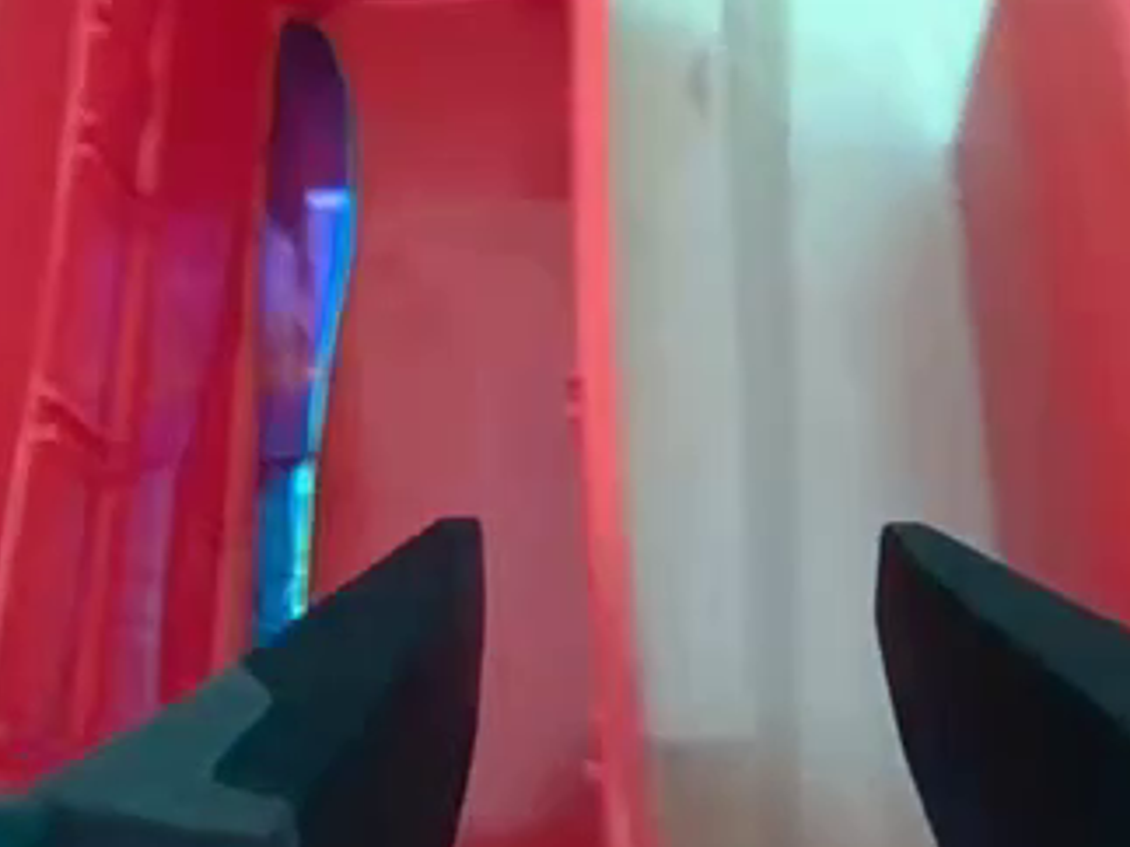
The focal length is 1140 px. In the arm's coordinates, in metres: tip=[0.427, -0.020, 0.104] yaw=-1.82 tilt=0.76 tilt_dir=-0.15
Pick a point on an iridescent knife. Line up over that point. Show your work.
Iridescent knife: at (302, 309)
Where the gripper would land: (694, 707)
Offset right in the picture ≈ -0.079 m
Offset up in the picture ≈ 0.079 m
Picture right, in the arm's axes = (cos(yaw), sin(yaw)) = (cos(-1.82), sin(-1.82)) = (-0.247, -0.969)
Picture up, in the arm's axes = (-sin(yaw), cos(yaw)) = (0.969, -0.247)
Move = offset right × picture right + offset up × picture up = -0.079 × (-0.247, -0.969) + 0.079 × (0.969, -0.247) = (0.096, 0.057) m
New position = tip + move = (0.427, -0.020) + (0.096, 0.057) = (0.523, 0.037) m
Length of the move = √(0.096² + 0.057²) = 0.112 m
Lined up before moving (within 0.02 m)? 0.112 ≥ 0.02, so no
